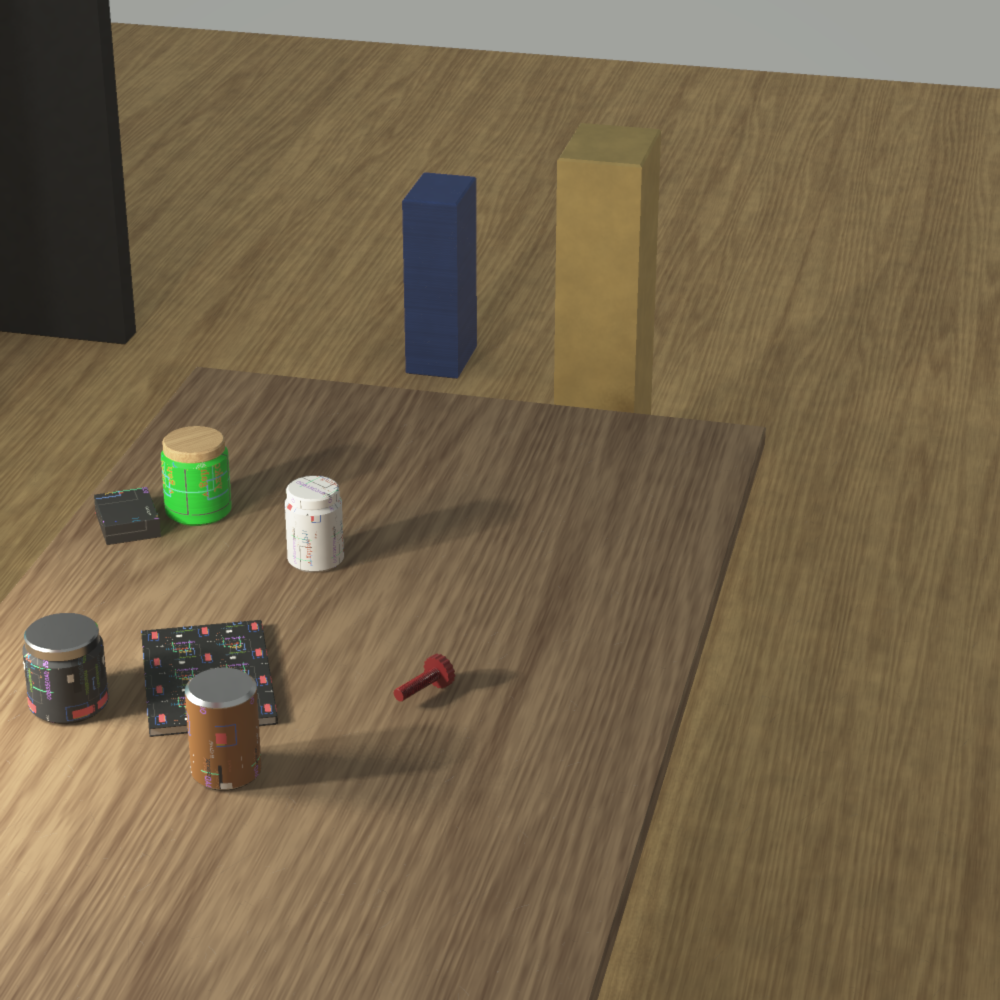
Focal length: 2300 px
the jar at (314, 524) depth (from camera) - 277 cm
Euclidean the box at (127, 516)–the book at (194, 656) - 32 cm
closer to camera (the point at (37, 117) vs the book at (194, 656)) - the book at (194, 656)
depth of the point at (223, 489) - 290 cm
